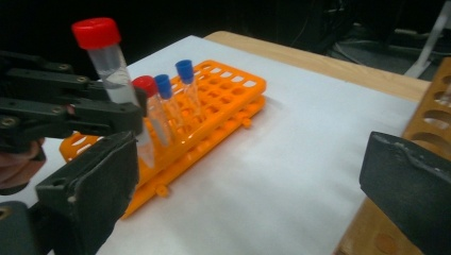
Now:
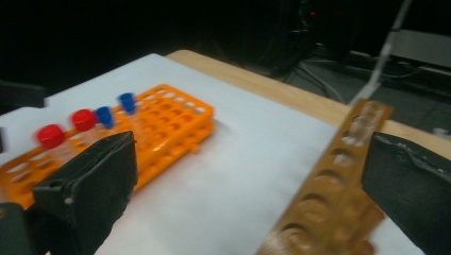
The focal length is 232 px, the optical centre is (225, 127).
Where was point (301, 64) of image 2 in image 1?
[336, 46]
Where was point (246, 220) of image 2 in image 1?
[311, 195]
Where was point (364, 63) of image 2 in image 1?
[410, 41]
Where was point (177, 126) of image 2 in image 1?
[227, 101]
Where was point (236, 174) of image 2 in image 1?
[294, 149]
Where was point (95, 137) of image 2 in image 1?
[155, 107]
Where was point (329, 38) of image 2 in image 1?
[368, 16]
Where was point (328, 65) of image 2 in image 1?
[367, 46]
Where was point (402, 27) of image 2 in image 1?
out of view
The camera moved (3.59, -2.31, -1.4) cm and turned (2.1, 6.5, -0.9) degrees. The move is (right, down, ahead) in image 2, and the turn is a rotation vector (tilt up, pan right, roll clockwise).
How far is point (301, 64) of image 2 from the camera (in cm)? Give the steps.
In image 1: (336, 46)
Lens distortion: small
Without the rotation = (336, 46) rotated by (-2.1, -6.5, 0.9) degrees = (305, 60)
Disparity in x = 305 − 301 = 4 px, too small to triangulate
Depth ≈ 186.3 cm
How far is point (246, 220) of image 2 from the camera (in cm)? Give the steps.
In image 1: (311, 195)
Lens distortion: small
Without the rotation = (311, 195) rotated by (-2.1, -6.5, 0.9) degrees = (282, 203)
Disparity in x = 282 − 246 = 36 px
Pixels from centre = 282 − 225 = 57 px
Depth = (focal length × move right − pixels from centre × move ahead) / disparity = (232 × 3.59 − 57 × (-1.4)) / 36 = (832.88 − (-79.8)) / 36 = 912.68 / 36 = 25.4 cm
